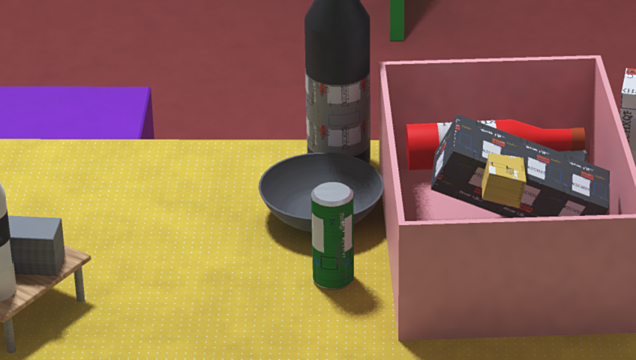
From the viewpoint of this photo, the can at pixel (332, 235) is 253 cm away.
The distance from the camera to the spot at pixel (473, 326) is 248 cm.
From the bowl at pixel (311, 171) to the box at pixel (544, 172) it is 38 cm.
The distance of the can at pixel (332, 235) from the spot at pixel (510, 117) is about 38 cm.
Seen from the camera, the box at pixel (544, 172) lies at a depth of 252 cm.
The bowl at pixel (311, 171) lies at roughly 277 cm from the camera.
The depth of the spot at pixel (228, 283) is 259 cm.
